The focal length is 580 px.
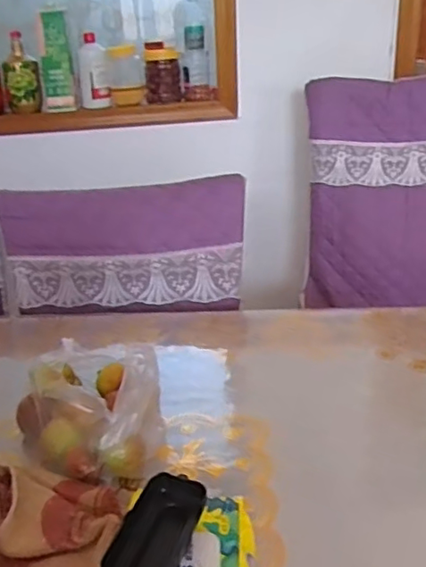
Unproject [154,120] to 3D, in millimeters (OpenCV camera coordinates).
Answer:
(-153, -419, 1475)

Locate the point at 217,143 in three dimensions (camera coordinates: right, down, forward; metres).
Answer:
(0.010, -0.363, 1.497)

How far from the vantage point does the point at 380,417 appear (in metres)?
0.68

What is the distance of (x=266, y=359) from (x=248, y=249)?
0.80m

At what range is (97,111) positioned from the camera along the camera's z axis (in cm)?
142.9

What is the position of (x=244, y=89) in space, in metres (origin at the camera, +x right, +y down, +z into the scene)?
(0.076, -0.480, 1.434)

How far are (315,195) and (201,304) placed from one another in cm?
51.1

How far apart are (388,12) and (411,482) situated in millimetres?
1156

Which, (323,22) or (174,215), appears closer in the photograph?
(174,215)

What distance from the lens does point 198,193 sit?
3.263 feet

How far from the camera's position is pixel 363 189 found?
138.1 centimetres

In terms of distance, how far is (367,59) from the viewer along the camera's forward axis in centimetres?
142.0

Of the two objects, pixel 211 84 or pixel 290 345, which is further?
pixel 211 84

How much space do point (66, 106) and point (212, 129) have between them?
375 mm

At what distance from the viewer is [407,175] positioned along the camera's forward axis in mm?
1361

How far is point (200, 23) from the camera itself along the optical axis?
54.96 inches

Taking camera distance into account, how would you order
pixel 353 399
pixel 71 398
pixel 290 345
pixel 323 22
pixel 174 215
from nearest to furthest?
pixel 71 398, pixel 353 399, pixel 290 345, pixel 174 215, pixel 323 22

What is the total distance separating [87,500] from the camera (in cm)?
55.1

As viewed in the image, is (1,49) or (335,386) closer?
(335,386)

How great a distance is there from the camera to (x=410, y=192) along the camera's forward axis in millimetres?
1372

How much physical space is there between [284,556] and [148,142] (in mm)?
1195

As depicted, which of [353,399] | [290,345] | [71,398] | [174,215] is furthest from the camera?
[174,215]

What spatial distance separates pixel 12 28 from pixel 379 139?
0.94 metres
